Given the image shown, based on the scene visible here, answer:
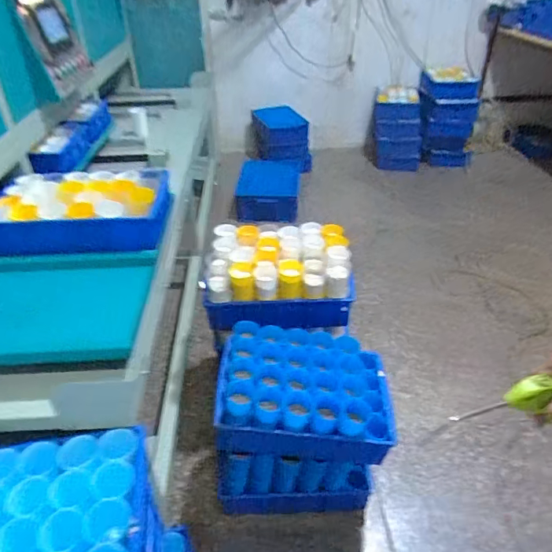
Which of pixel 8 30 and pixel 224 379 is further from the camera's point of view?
pixel 8 30

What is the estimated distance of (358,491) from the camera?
1.134 meters

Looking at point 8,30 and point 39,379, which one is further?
point 8,30

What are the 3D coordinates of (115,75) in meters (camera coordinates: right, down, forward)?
(-0.843, -1.058, 2.338)

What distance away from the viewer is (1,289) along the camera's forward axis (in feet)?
3.213

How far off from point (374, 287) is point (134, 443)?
137.1 centimetres

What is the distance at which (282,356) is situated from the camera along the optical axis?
105.6 cm

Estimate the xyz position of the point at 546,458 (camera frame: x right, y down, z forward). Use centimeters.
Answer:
(78.8, 53.3, 129.4)

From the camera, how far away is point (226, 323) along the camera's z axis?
121.0 centimetres

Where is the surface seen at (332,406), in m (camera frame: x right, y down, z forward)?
(0.123, 0.284, 0.968)

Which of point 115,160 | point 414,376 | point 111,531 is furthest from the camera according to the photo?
point 115,160

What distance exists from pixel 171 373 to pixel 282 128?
5.952 feet

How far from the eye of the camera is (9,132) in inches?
49.85

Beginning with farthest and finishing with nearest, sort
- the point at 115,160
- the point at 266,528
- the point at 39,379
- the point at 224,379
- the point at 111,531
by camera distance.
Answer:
the point at 115,160
the point at 266,528
the point at 224,379
the point at 39,379
the point at 111,531

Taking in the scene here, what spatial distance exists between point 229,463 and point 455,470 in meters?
0.681

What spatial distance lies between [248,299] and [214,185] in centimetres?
168.2

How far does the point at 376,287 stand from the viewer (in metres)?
1.935

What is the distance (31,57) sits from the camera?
1291mm

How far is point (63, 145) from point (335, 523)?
4.728 ft

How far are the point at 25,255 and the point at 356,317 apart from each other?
116.5cm

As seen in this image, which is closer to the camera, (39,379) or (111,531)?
(111,531)

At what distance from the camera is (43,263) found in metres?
1.020

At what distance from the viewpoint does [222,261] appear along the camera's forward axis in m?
1.204
